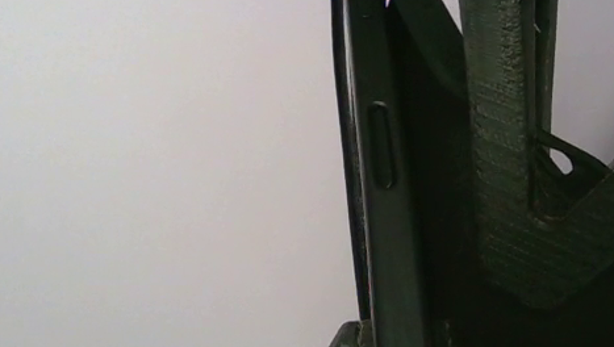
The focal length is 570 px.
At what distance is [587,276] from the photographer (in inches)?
3.13

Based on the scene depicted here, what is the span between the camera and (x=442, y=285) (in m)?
0.09

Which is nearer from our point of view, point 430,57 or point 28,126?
point 430,57

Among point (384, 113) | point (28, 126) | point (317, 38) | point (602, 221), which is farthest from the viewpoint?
point (317, 38)

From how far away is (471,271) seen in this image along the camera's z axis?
0.304 feet

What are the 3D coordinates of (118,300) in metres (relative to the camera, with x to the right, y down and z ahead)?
(-0.125, 0.085, 0.413)

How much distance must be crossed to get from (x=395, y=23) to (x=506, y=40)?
0.04 metres

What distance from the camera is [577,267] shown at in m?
0.08

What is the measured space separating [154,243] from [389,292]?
1.142 feet

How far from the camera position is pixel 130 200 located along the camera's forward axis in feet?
1.33

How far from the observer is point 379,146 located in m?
0.10

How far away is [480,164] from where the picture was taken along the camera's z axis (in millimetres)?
86

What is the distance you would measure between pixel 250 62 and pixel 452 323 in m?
0.34

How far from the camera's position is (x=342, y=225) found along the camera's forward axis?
0.44 metres

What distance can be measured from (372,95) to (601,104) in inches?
17.94

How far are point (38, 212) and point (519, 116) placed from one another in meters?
0.37

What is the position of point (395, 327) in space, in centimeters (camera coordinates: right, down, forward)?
(1.3, 2.2, 8.1)

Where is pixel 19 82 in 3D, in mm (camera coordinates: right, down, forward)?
(-177, -58, 382)

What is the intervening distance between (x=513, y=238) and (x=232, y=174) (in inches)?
13.44

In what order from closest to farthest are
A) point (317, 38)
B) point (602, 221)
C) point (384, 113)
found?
1. point (602, 221)
2. point (384, 113)
3. point (317, 38)

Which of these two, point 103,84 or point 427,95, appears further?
point 103,84

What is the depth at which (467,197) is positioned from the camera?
0.307 feet
